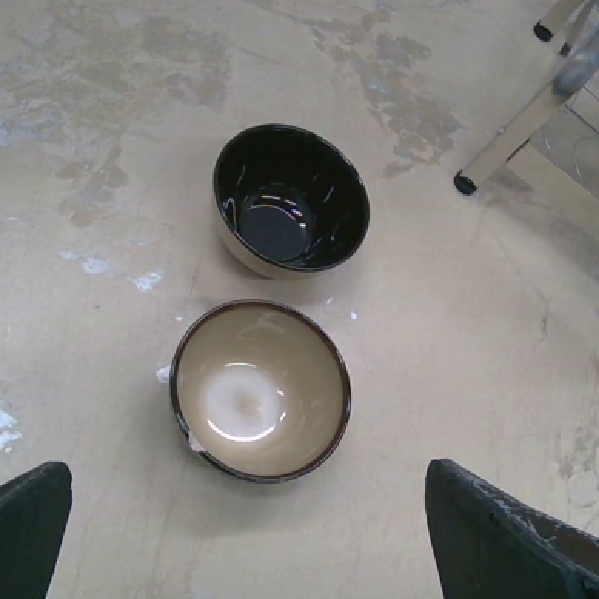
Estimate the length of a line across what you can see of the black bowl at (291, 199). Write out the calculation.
Real size ≈ 10.8 cm
Edge pixels: (216, 200), (367, 200)
Size in pixels = 367 - 216 = 151 px
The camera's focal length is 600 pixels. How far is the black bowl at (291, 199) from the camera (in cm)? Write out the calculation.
Depth = focal length * real size / size in pixels = 600 * 10.8 / 151 = 42.9 cm
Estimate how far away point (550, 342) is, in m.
0.52
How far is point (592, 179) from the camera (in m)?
0.61
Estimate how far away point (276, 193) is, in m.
0.45
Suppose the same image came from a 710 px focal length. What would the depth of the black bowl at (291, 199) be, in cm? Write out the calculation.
Depth = focal length * real size / size in pixels = 710 * 10.8 / 151 = 50.8 cm
